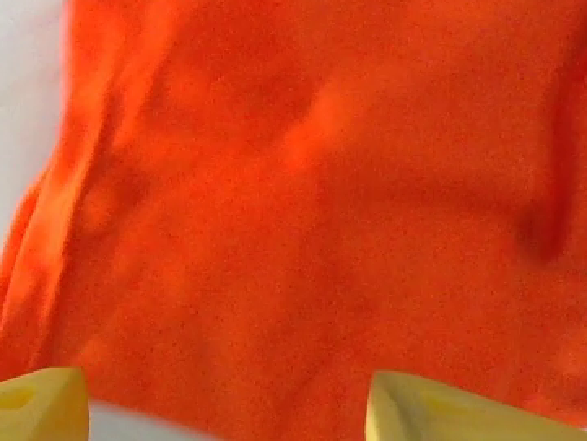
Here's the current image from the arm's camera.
What's the distance from my viewpoint to the spot at pixel (578, 181)? Use a full sentence. Answer: Measured from the camera, the spot at pixel (578, 181) is 26.9 centimeters away.
Checking: how far is the orange cloth seen at (355, 155) from my camera right now? Use a full sentence. Answer: The camera is separated from the orange cloth seen at (355, 155) by 22.6 centimeters.
How much greater is the camera distance to the spot at pixel (251, 46) than to the spot at pixel (17, 410)? Use a full sentence. Answer: Relative to the camera, the spot at pixel (251, 46) is deeper than the spot at pixel (17, 410) by 12.4 centimeters.
What's the depth to the spot at pixel (327, 87)? Use a full sentence. Answer: From the lens, the spot at pixel (327, 87) is about 21.5 centimeters away.
how far apart the spot at pixel (195, 420) and the orange cloth seen at (355, 155)
Use a full sentence. Answer: Taking depth into account, the spot at pixel (195, 420) and the orange cloth seen at (355, 155) are 10.9 centimeters apart.
How far do you reckon the spot at pixel (578, 181) is from the spot at pixel (126, 327)? Use a full sentence. Answer: The distance of the spot at pixel (578, 181) from the spot at pixel (126, 327) is about 18.6 centimeters.
What's the depth to the spot at pixel (195, 420)? Use a full sentence. Answer: The image puts the spot at pixel (195, 420) at a depth of 22.9 centimeters.
